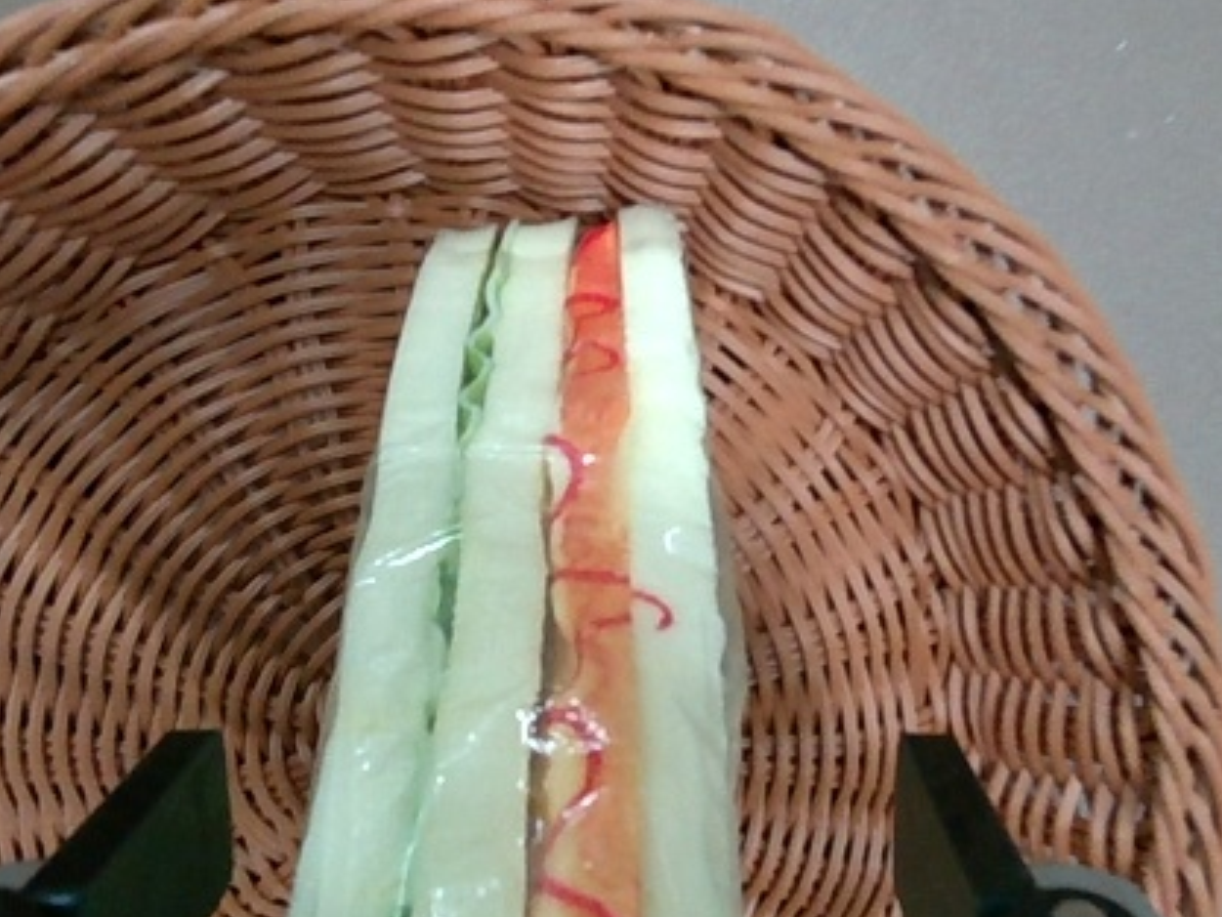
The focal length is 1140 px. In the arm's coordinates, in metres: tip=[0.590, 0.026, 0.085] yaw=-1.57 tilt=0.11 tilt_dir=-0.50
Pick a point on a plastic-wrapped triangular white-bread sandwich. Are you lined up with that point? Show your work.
Plastic-wrapped triangular white-bread sandwich: pixel (514, 900)
Spot straight below the gripper: (571, 751)
Gap right in the picture ~ -0.006 m
Gap up in the picture ~ -0.003 m
Picture right, in the arm's axes = (cos(yaw), sin(yaw)) = (cos(-1.57), sin(-1.57)) = (0.001, -1.000)
Picture up, in the arm's axes = (-sin(yaw), cos(yaw)) = (1.000, 0.001)
Move = gap right * picture right + gap up * picture up = -0.006 * (0.001, -1.000) + (-0.003) * (1.000, 0.001) = (-0.003, 0.006) m
Target = tip + move = (0.590, 0.026) + (-0.003, 0.006) = (0.587, 0.032) m
Distance to move = sqrt((-0.003)**2 + 0.006**2) = 0.007 m
Lined up (within 0.02 m)? 0.007 < 0.02, so yes
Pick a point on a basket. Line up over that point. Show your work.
Basket: pixel (57, 312)
Spot straight below the gripper: (571, 751)
Gap right in the picture ~ -0.101 m
Gap up in the picture ~ 0.064 m
Picture right, in the arm's axes = (cos(yaw), sin(yaw)) = (cos(-1.57), sin(-1.57)) = (0.001, -1.000)
Picture up, in the arm's axes = (-sin(yaw), cos(yaw)) = (1.000, 0.001)
Move = gap right * picture right + gap up * picture up = -0.101 * (0.001, -1.000) + 0.064 * (1.000, 0.001) = (0.064, 0.101) m
Target = tip + move = (0.590, 0.026) + (0.064, 0.101) = (0.654, 0.127) m
Distance to move = sqrt(0.064**2 + 0.101**2) = 0.120 m
Lined up before the move (within 0.02 m)? 0.120 >= 0.02, so no
